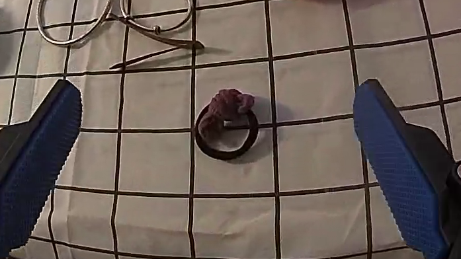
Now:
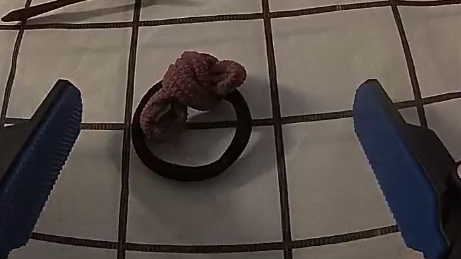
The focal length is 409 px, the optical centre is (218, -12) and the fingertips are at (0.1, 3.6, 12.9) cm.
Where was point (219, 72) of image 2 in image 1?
[240, 100]
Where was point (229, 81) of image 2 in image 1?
[244, 106]
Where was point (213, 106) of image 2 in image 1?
[237, 118]
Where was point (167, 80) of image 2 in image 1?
[211, 106]
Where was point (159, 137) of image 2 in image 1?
[209, 135]
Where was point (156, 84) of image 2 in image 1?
[205, 108]
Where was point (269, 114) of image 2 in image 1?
[270, 121]
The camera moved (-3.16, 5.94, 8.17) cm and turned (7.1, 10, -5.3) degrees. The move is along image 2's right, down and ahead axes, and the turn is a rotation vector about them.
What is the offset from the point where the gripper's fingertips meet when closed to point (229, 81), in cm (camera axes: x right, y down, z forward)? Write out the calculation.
In image 1: (244, 106)
Lens distortion: too large to triangulate
Depth by eye ≈ 11.3 cm
Right of the camera = (x - centre x) * depth / focal length = (229 - 218) * 11.3 / 409 = 0.3 cm
Down from the camera = (y - centre y) * depth / focal length = (81 - (-12)) * 11.3 / 409 = 2.6 cm
From the fingertips = (right, down, depth) - fingertips = (0.3, 2.6, 11.3) - (0.1, 3.6, 12.9) = (0.2, -1.0, -1.6) cm
Is that point where the fingertips would close? maybe
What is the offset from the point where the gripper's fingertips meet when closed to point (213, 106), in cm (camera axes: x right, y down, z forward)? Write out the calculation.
In image 1: (237, 118)
Lens distortion: too large to triangulate
Depth by eye ≈ 11.4 cm
Right of the camera = (x - centre x) * depth / focal length = (213 - 218) * 11.4 / 409 = -0.1 cm
Down from the camera = (y - centre y) * depth / focal length = (106 - (-12)) * 11.4 / 409 = 3.3 cm
From the fingertips = (right, down, depth) - fingertips = (-0.1, 3.3, 11.4) - (0.1, 3.6, 12.9) = (-0.2, -0.3, -1.5) cm
Is that point where the fingertips would close? yes
